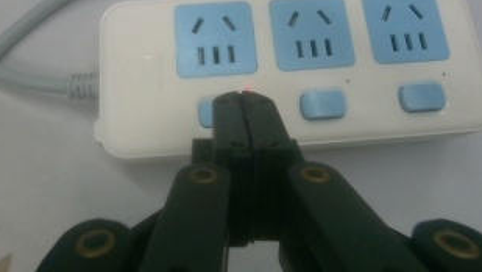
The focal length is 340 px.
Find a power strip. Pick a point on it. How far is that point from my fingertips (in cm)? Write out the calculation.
Where the fingertips would meet: at (236, 116), depth ≈ 11.2 cm
Power strip: at (361, 53), depth ≈ 14.5 cm
Forward = object depth − fingertip depth = 14.5 − 11.2 = 3.3 cm
Right of the fingertips ≈ 5.6 cm
Down from the fingertips ≈ -2.5 cm
Straight-line distance = √(forward² + right² + down²) = √(3.3² + 5.6² + (-2.5)²) = 7.0 cm
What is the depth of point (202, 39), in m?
0.146
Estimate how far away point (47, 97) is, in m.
0.169
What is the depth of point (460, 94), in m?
0.142
